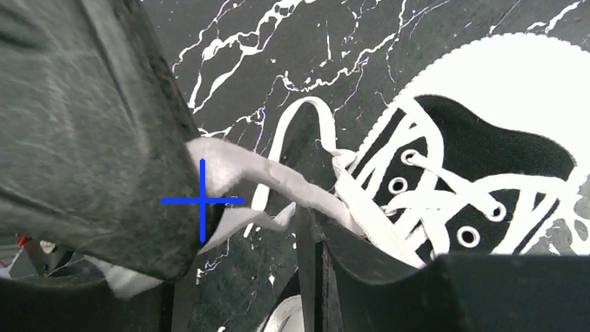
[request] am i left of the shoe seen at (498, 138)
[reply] Yes.
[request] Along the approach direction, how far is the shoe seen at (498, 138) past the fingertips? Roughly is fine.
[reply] Only counting the approach direction, the shoe seen at (498, 138) is forward of the fingertip plane by 3 cm.
